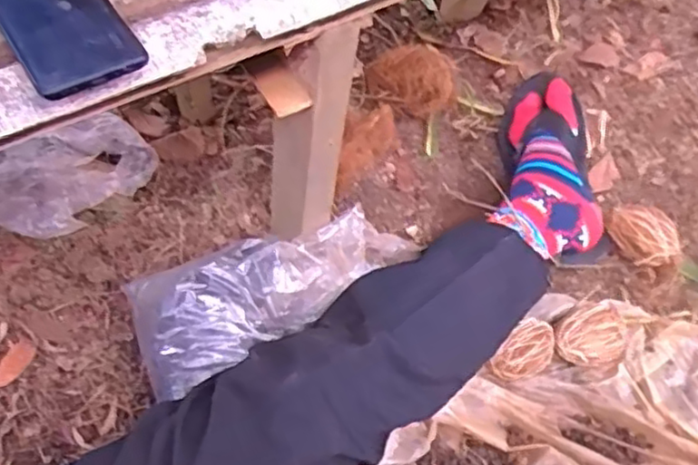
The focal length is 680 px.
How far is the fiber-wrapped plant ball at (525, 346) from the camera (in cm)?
79.7
